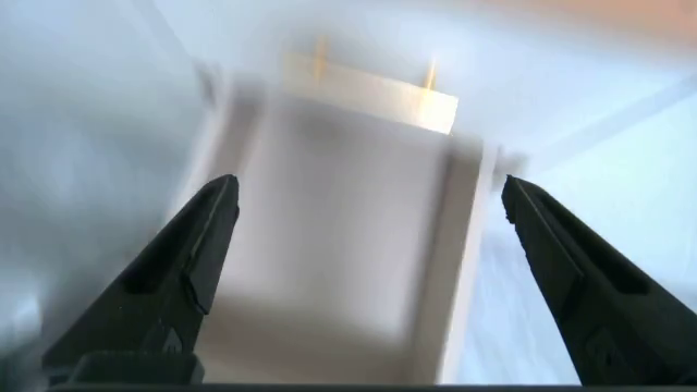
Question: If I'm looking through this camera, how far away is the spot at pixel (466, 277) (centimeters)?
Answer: 46.0cm.

